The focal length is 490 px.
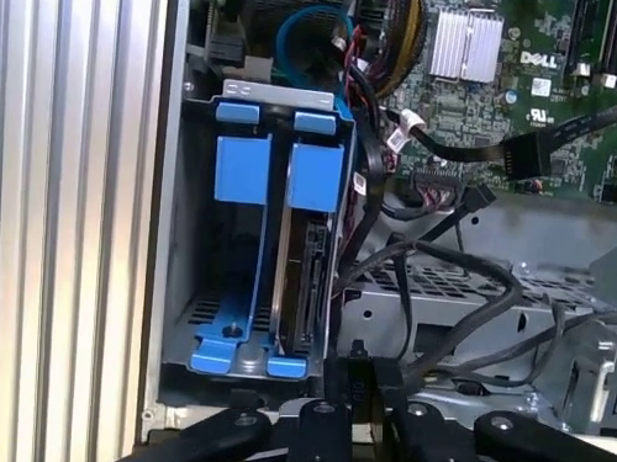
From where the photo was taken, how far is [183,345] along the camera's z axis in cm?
22.6

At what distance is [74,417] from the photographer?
37.1 centimetres

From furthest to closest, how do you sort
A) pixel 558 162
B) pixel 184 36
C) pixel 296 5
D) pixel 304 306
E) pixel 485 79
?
1. pixel 558 162
2. pixel 485 79
3. pixel 296 5
4. pixel 304 306
5. pixel 184 36

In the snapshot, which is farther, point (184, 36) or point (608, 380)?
point (608, 380)

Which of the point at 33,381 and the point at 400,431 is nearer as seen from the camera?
the point at 400,431

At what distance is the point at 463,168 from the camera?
0.336 meters

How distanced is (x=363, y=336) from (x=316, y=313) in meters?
0.067

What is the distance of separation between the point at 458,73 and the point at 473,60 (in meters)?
0.012

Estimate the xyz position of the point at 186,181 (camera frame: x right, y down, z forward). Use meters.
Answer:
(-0.054, -0.022, 0.216)

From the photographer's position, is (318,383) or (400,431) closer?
(400,431)

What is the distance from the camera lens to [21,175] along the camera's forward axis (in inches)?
13.47

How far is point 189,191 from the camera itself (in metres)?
0.225

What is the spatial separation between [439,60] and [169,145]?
8.23 inches

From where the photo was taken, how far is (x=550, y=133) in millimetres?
331

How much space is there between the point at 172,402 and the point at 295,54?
184 mm

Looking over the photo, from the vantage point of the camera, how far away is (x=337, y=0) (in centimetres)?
23.0

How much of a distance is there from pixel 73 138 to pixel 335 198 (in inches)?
9.06

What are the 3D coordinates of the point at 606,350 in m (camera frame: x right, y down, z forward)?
(0.134, 0.054, 0.215)

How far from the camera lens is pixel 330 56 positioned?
265mm

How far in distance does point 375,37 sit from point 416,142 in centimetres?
7.4

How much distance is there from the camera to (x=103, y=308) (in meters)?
0.360

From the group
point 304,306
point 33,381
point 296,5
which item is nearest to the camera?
point 304,306

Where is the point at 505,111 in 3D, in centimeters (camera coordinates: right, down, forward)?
(13.6, -8.3, 33.1)
